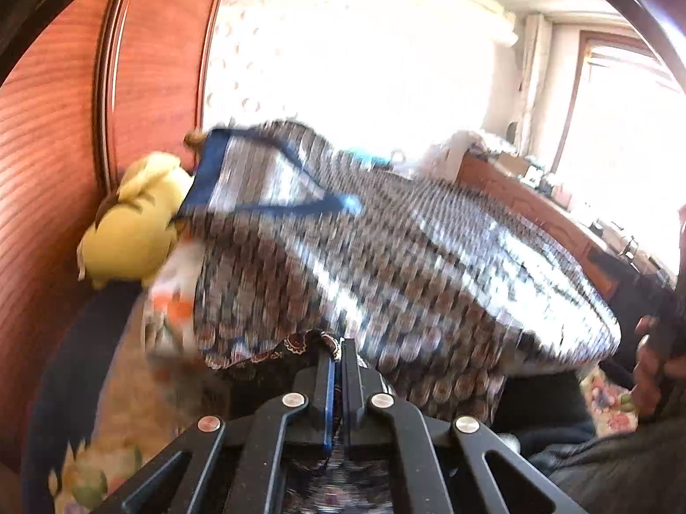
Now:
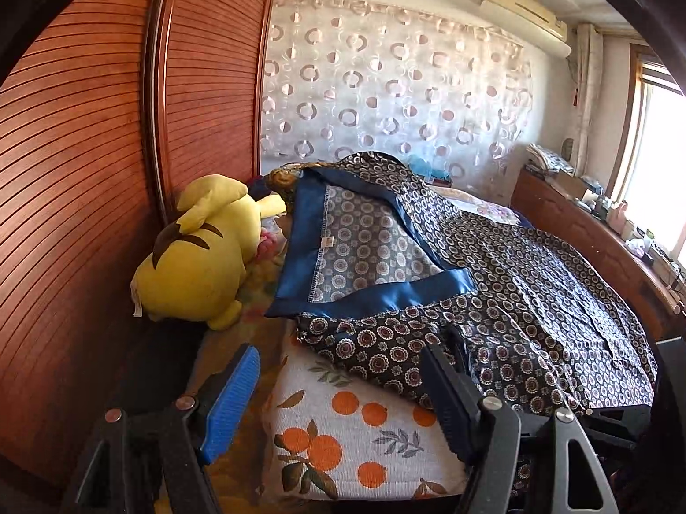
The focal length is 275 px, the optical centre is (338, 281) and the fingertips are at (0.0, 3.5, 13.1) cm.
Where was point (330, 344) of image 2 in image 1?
[210, 235]
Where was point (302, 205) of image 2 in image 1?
[208, 153]
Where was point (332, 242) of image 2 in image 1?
[229, 175]
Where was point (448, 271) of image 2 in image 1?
[330, 196]
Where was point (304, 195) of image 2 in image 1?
[210, 146]
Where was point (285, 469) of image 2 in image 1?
[148, 326]
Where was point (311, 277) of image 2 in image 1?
[208, 198]
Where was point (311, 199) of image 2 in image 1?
[215, 148]
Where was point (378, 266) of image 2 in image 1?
[263, 190]
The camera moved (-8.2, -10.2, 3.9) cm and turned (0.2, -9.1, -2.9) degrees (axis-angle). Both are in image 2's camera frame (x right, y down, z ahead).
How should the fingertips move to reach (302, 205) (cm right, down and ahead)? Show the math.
Same point in image 1: (208, 153)
Lens distortion: too large to triangulate
Depth ~ 32.8 cm
Right of the camera ~ -4.4 cm
Down from the camera ~ -9.3 cm
From the fingertips = (right, down, depth) - fingertips = (-4.4, -9.3, 32.8) - (0.0, 3.5, 13.1) = (-4.4, -12.8, 19.7) cm
Would the fingertips close on that exact spot? no
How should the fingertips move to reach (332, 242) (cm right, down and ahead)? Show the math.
Same point in image 1: (229, 175)
Lens distortion: too large to triangulate
Depth ~ 31.5 cm
Right of the camera = (x - centre x) * depth / focal length = (332 - 338) * 31.5 / 275 = -0.7 cm
Down from the camera = (y - centre y) * depth / focal length = (242 - 281) * 31.5 / 275 = -4.5 cm
From the fingertips = (right, down, depth) - fingertips = (-0.7, -4.5, 31.5) - (0.0, 3.5, 13.1) = (-0.7, -8.0, 18.4) cm
Would the fingertips close on that exact spot? no
